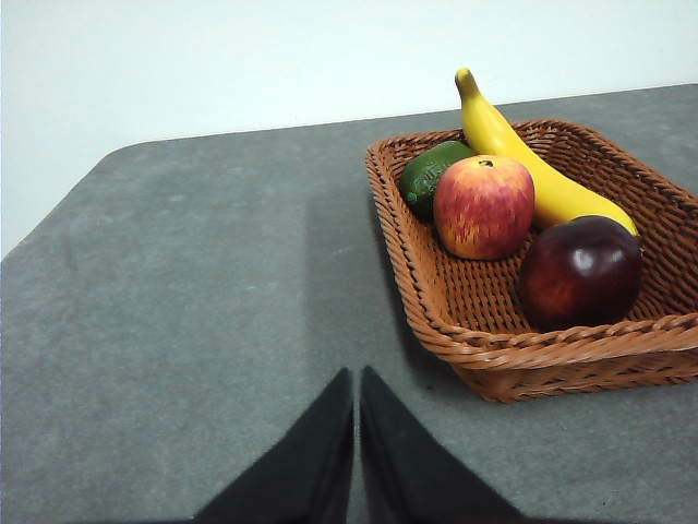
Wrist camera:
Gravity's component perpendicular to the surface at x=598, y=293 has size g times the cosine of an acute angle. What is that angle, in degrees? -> Approx. 77°
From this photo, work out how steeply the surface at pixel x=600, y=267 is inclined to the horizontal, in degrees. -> Approx. 53°
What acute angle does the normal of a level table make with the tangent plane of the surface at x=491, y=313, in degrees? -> Approx. 89°
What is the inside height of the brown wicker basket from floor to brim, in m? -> Approx. 0.05 metres
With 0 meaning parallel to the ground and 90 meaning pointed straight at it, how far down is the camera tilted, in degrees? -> Approx. 32°
